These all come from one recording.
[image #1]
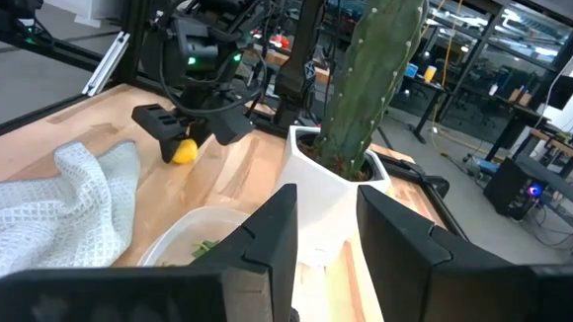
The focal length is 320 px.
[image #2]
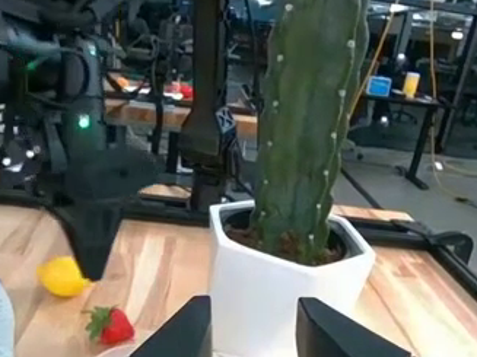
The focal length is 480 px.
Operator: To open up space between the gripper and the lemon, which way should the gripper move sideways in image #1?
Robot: right
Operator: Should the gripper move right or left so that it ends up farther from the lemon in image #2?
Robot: right
